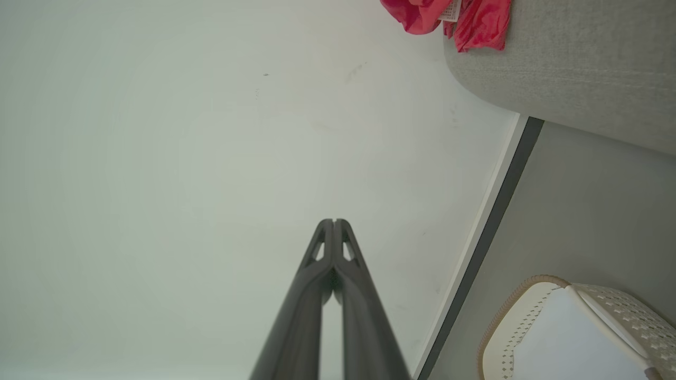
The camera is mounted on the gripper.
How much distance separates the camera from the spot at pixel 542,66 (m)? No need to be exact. 0.20
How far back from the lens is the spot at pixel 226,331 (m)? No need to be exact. 0.81
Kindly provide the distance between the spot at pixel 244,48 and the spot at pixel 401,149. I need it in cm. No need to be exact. 36
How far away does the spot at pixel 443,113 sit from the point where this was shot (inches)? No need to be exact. 21
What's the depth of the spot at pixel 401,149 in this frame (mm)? 570
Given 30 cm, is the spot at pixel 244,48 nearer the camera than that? no
